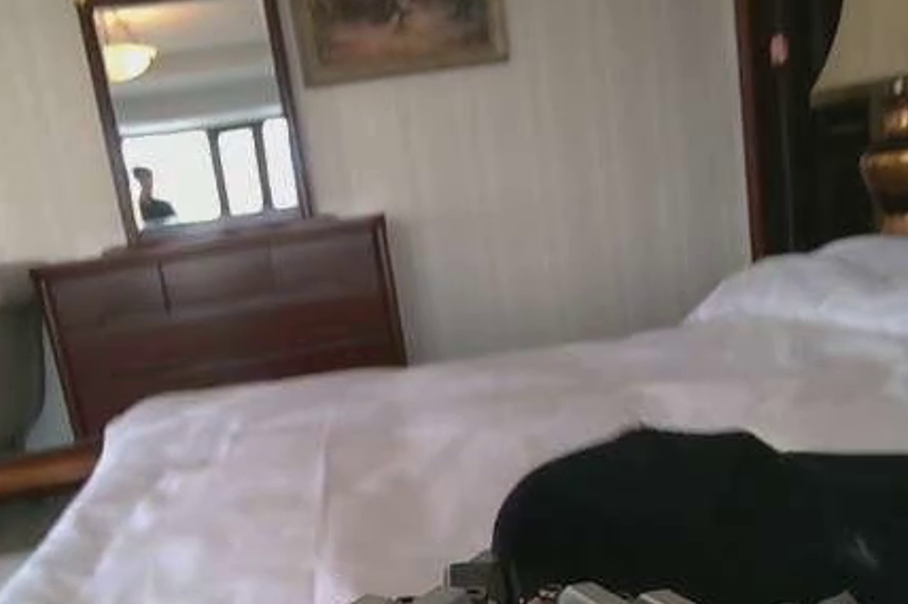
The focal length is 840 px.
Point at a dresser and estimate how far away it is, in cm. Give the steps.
Pixel: (291, 299)
Edges: (56, 353), (394, 280)
Size in pixels = √((394 − 56)² + (353 − 280)²) = 346 px
Actual size ≈ 112.7 cm
Depth = focal length × actual size ÷ size in pixels = 840 × 112.7 ÷ 346 = 273.6 cm
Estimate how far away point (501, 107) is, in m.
3.26
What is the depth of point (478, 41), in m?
3.20
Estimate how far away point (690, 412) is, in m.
0.90
